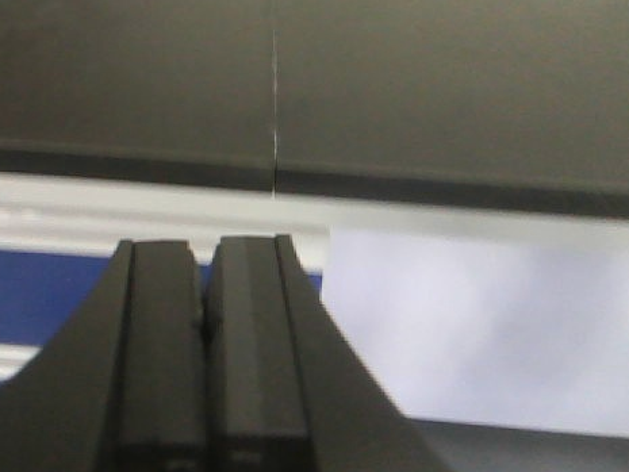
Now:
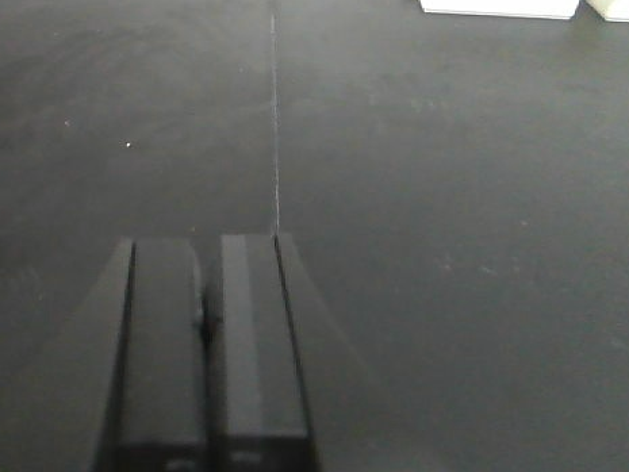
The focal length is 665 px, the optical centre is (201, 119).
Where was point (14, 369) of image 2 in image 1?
[133, 56]
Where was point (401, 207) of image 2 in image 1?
[348, 6]
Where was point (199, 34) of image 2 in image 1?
out of view
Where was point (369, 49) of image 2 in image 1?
out of view
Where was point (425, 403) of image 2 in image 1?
[349, 69]
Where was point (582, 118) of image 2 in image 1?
out of view
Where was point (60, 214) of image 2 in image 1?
[144, 7]
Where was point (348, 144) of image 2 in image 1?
out of view
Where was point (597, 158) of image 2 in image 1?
out of view
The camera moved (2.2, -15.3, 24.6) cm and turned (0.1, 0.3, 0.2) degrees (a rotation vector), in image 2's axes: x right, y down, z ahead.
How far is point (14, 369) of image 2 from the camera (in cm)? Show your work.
In image 1: (133, 56)
Lens distortion: small
Without the rotation = (133, 56) rotated by (-0.1, -0.3, -0.2) degrees = (129, 57)
Shift in y = 57 − 369 = -312 px
Pixels from centre = 57 − 119 = -62 px
Depth = (focal length × move down − pixels from centre × move ahead) / shift = (665 × (-15.3) − (-62) × 24.6) / (-312) = (-10174.5 − (-1525.2)) / (-312) = -8649.3 / (-312) = 27.7 cm
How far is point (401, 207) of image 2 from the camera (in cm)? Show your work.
In image 1: (348, 6)
Lens distortion: small
Without the rotation = (348, 6) rotated by (-0.1, -0.3, -0.2) degrees = (344, 7)
Shift in y = 7 − 207 = -200 px
Pixels from centre = 7 − 119 = -112 px
Depth = (focal length × move down − pixels from centre × move ahead) / shift = (665 × (-15.3) − (-112) × 24.6) / (-200) = (-10174.5 − (-2755.2)) / (-200) = -7419.3 / (-200) = 37.1 cm
